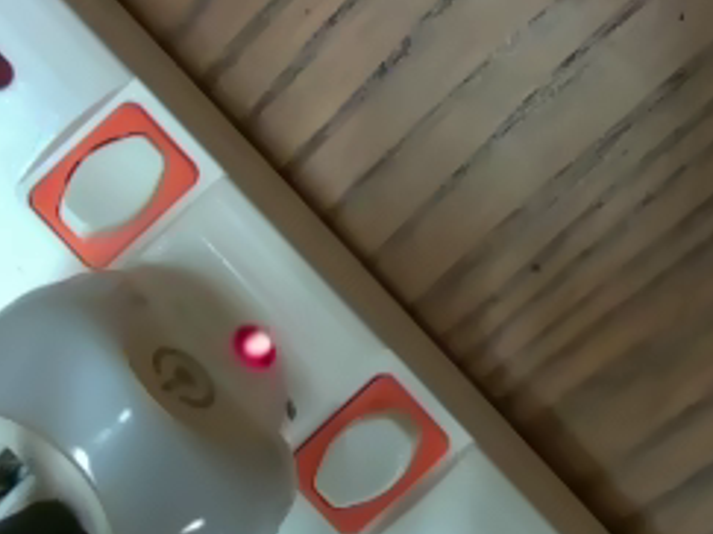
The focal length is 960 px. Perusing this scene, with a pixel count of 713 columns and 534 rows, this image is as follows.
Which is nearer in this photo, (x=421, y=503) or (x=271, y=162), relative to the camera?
(x=421, y=503)

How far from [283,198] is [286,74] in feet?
0.067

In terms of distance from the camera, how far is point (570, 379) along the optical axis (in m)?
0.153

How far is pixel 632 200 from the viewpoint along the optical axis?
0.475 ft

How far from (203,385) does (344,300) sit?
28 millimetres

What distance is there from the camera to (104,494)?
113 mm

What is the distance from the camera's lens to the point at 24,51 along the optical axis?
0.148 meters

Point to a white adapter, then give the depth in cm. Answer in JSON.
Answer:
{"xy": [121, 467], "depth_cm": 11.3}

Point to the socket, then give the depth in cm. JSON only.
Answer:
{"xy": [397, 335], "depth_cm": 14.8}

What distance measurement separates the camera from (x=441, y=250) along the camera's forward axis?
0.156 m

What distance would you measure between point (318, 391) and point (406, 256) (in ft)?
0.095

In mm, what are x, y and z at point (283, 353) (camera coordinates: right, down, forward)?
(-10, 13, 143)

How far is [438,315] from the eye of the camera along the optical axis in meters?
0.158

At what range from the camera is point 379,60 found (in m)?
0.153

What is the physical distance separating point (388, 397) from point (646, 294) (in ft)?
0.144

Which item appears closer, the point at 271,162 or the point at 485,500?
the point at 485,500

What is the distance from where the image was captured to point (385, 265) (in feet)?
0.522

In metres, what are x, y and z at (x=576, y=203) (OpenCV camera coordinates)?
(0.035, -0.010, 0.148)
